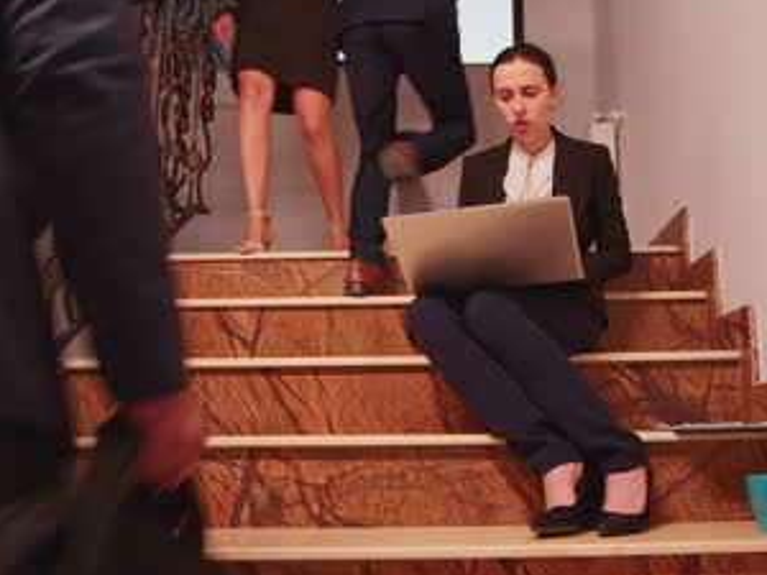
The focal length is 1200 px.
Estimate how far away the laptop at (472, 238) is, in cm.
216.0
